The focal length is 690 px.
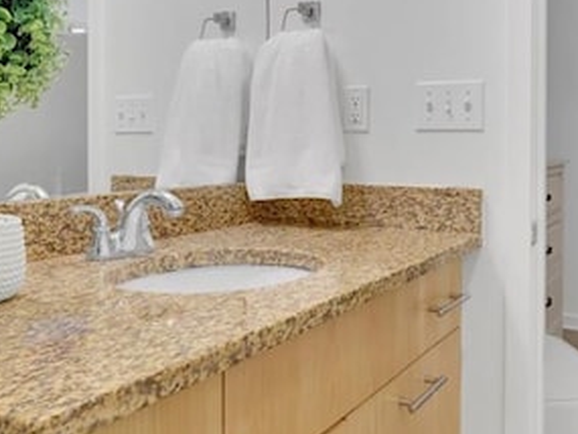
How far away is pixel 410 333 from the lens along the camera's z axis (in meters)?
1.25

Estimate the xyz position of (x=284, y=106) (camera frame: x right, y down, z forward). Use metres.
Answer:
(-0.01, -0.27, 1.65)

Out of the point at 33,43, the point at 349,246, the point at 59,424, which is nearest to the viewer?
the point at 59,424

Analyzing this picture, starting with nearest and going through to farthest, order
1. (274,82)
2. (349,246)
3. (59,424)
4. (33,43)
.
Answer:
1. (59,424)
2. (33,43)
3. (349,246)
4. (274,82)

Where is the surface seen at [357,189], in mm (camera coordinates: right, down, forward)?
(169, -69, 1676)

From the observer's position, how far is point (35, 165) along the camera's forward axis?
4.20ft

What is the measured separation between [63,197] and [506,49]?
0.95 meters

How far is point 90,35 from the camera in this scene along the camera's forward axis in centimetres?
137

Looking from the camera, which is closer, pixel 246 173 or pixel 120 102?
pixel 120 102

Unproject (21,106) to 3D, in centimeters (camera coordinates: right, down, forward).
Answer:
(-47, -20, 122)

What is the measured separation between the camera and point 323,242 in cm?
148

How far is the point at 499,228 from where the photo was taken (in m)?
1.50

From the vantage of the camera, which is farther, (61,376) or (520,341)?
(520,341)

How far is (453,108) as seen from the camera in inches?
59.9

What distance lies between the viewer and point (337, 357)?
100 centimetres

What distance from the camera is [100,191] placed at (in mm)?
1407

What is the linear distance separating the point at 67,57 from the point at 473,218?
900 mm

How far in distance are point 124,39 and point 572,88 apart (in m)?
3.07

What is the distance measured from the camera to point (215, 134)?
173 cm

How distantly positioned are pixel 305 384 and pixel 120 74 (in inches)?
33.0

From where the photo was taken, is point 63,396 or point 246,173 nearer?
point 63,396

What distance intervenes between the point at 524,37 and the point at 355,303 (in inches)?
30.3

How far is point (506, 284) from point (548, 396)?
0.46 meters
